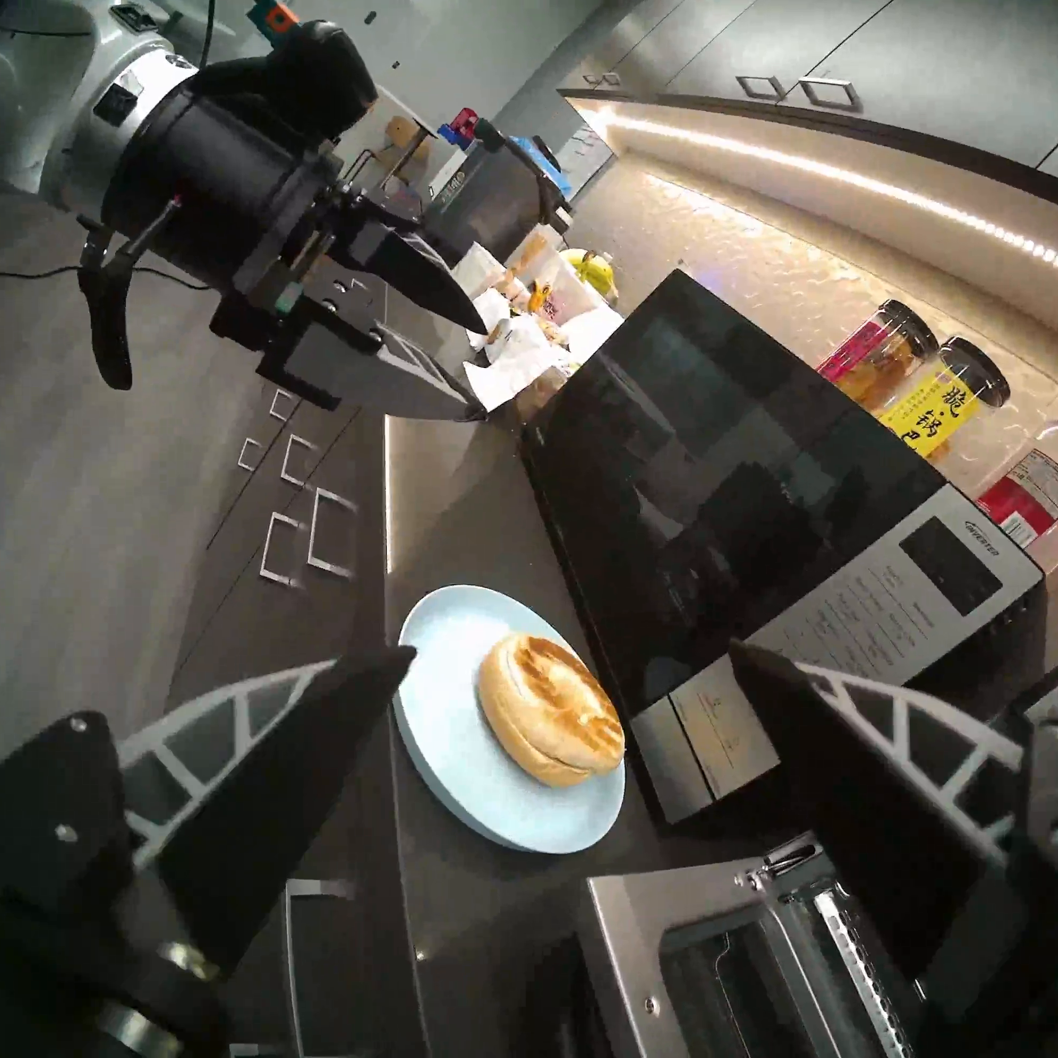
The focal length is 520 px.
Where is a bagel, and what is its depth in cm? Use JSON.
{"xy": [549, 710], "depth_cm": 30.0}
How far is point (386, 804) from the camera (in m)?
0.241
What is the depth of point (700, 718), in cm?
36.5
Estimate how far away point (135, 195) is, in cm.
15.3
